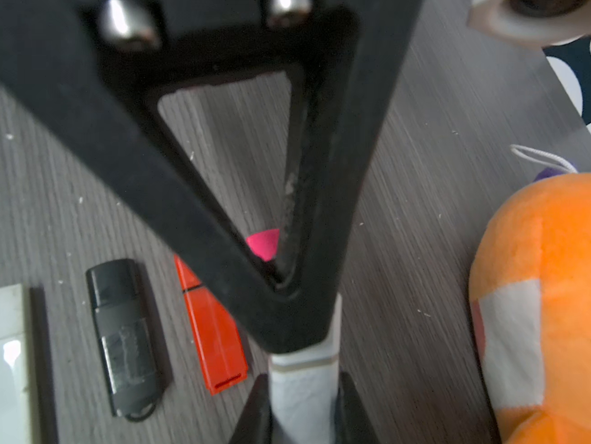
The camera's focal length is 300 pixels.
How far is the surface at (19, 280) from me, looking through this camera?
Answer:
About 0.115 m from the camera.
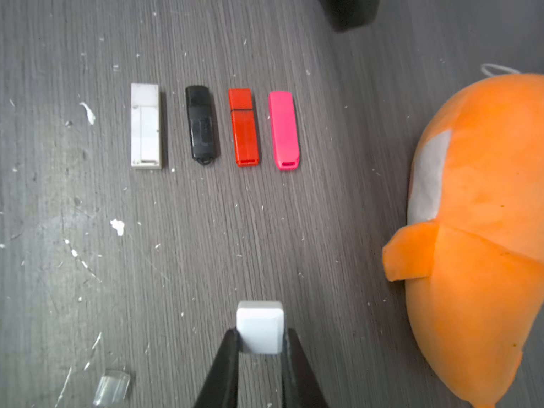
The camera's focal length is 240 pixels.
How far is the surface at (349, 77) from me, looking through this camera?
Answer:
About 0.215 m from the camera.
